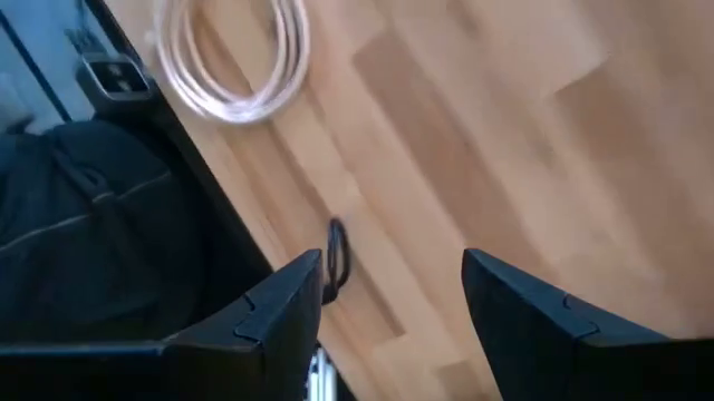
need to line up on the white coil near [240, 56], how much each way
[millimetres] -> 118 left, 64 up
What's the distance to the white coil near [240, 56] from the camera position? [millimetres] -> 310
